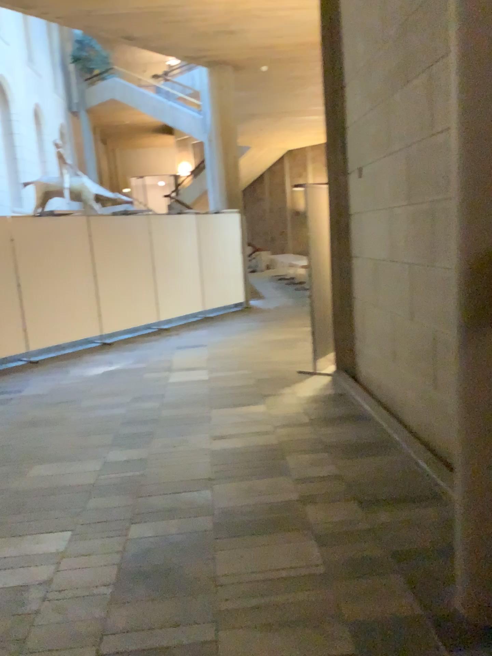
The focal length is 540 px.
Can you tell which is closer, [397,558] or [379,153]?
[397,558]

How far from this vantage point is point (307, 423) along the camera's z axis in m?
4.25

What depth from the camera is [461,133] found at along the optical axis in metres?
1.76

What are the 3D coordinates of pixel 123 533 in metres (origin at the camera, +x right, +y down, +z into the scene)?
(-0.64, 1.12, 2.85)

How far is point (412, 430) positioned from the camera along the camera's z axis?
386 cm

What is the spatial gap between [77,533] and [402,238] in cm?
280

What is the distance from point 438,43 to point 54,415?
4.10m

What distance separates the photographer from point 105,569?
2.54 m

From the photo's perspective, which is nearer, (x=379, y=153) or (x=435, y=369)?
(x=435, y=369)

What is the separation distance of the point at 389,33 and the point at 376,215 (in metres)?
1.28

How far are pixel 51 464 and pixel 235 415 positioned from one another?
1488mm

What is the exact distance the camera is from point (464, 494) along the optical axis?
78.3 inches

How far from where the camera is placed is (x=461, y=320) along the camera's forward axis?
6.23 ft

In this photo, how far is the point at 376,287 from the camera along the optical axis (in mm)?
4492

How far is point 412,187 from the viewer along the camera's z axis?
11.6 feet

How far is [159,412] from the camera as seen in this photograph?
472 cm

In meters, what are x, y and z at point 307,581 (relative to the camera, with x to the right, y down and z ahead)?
(0.27, 1.13, 2.35)

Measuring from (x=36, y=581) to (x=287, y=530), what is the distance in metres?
1.22

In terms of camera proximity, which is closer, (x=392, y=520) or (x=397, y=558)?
(x=397, y=558)

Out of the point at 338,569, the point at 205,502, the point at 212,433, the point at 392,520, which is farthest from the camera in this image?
the point at 212,433

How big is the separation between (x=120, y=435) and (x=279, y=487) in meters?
1.55

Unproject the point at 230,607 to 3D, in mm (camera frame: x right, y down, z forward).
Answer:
(-59, 1179, 2225)

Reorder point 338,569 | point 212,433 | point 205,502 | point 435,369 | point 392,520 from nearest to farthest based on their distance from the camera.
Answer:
point 338,569, point 392,520, point 205,502, point 435,369, point 212,433
